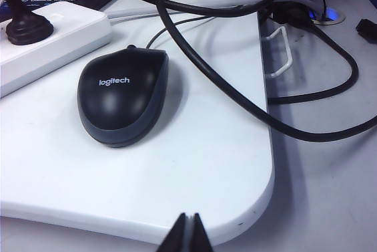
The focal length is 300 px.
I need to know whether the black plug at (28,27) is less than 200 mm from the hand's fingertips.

No

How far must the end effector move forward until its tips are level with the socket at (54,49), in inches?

7.8

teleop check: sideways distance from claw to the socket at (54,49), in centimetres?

left 14.5

